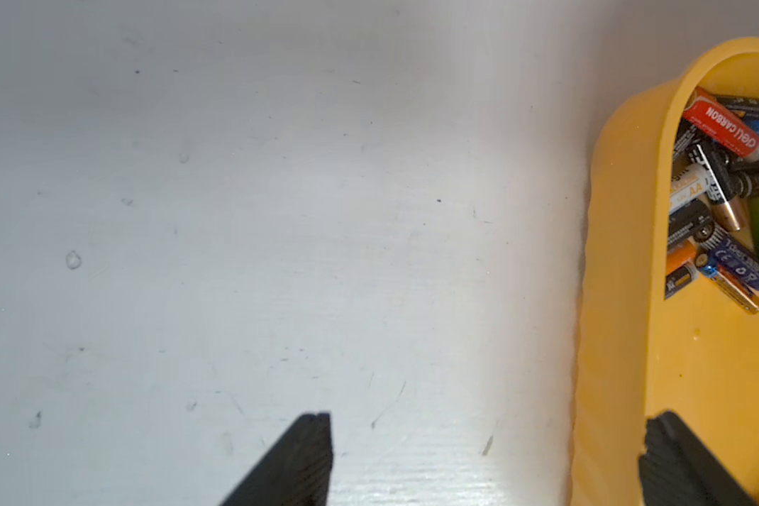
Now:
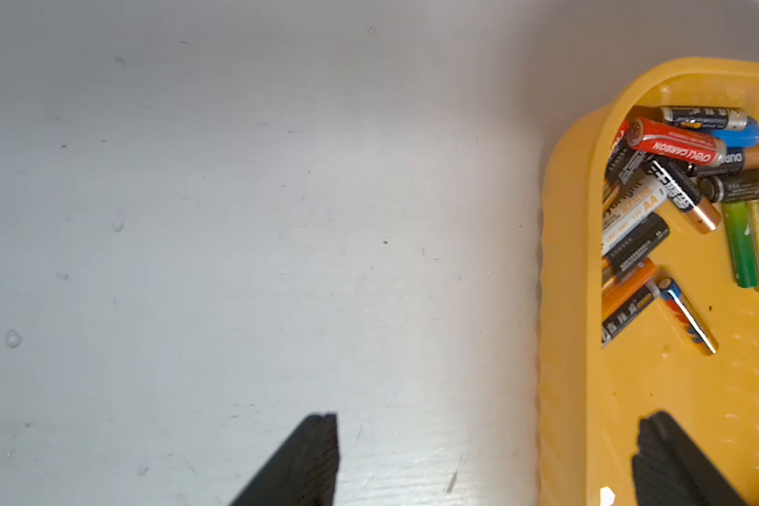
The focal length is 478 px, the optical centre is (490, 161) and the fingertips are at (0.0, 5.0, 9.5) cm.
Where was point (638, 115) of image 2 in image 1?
[698, 93]
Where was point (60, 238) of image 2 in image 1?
[126, 164]
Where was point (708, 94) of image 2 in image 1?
[753, 86]
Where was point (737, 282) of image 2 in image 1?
out of view
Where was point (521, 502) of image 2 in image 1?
[552, 471]
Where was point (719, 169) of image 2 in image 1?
[752, 165]
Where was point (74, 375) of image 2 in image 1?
[129, 304]
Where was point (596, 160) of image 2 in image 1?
[671, 123]
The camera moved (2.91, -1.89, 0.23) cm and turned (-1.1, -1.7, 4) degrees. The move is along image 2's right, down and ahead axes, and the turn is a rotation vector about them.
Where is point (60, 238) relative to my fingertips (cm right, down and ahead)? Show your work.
Same point in image 1: (126, 164)
Lens distortion: small
Corrected for the turn = (126, 164) rotated by (1.1, 1.7, -4) degrees = (149, 179)
Shift in x = 149 - 60 = 89 px
Pixels from centre = 149 - 490 = -341 px
Depth = (focal length * move right - pixels from centre * move ahead) / shift = (478 * 2.91 - (-341) * 0.23) / 89 = (1390.98 - (-78.43)) / 89 = 1469.41 / 89 = 16.5 cm
Right of the camera: about -14.9 cm
Down from the camera: about 2.5 cm
From the fingertips = (right, down, depth) - fingertips = (-14.9, 2.5, 16.5) - (0.0, 5.0, 9.5) = (-14.9, -2.5, 7.0) cm
Between the fingers? no
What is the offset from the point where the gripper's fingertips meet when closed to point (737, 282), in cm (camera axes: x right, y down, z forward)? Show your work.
Same point in image 1: out of view, so can't triangulate
Depth: about 25.2 cm
Right of the camera: about 13.0 cm
Down from the camera: about 5.9 cm
From the fingertips = (right, down, depth) - fingertips = (13.0, 5.9, 25.2) - (0.0, 5.0, 9.5) = (13.0, 0.9, 15.7) cm
Between the fingers? no
